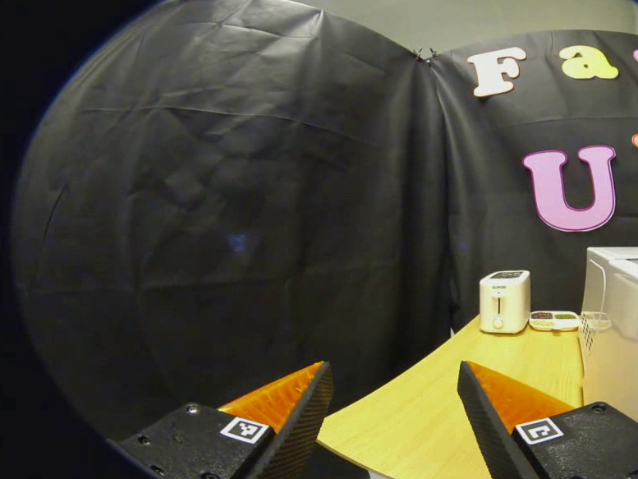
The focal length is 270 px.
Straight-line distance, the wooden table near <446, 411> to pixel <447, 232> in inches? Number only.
28.1
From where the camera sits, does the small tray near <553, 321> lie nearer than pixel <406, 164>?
yes
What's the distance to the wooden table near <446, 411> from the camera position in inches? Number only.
10.1
